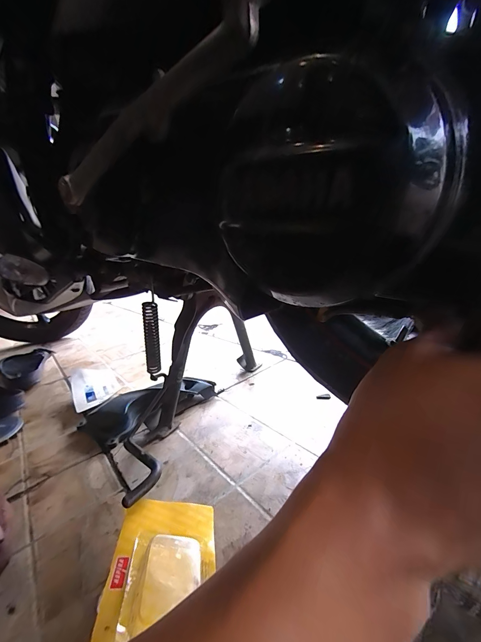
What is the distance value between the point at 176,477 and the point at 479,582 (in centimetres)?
30.8

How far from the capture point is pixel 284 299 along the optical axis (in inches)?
7.22

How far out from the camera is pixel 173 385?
46.1cm

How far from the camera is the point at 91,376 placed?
633 millimetres

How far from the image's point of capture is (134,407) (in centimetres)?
52.3

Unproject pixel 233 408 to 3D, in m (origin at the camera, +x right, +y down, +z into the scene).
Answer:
(-0.013, 0.156, 0.521)

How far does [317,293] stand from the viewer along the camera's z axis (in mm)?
171

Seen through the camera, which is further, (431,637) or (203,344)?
(203,344)

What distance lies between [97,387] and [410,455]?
0.644m

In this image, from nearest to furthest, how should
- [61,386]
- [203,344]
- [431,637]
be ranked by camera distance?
[431,637], [61,386], [203,344]

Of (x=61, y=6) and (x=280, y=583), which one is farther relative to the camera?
(x=61, y=6)

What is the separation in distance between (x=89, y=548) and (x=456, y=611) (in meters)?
0.321

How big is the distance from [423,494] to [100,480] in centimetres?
41.1

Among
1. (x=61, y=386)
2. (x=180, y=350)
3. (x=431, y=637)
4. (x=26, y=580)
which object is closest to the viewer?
(x=431, y=637)

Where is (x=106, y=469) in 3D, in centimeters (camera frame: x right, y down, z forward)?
(-18.7, 20.7, 40.6)

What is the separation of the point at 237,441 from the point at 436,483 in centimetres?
36.4

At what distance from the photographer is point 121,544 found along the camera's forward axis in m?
0.261

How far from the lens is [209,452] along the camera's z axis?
1.355 feet

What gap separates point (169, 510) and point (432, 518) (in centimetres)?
28.3

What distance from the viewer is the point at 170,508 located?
0.307 m

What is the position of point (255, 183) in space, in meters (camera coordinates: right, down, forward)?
(0.008, -0.069, 0.146)

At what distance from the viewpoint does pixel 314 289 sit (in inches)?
6.67

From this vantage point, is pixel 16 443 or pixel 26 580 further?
pixel 16 443
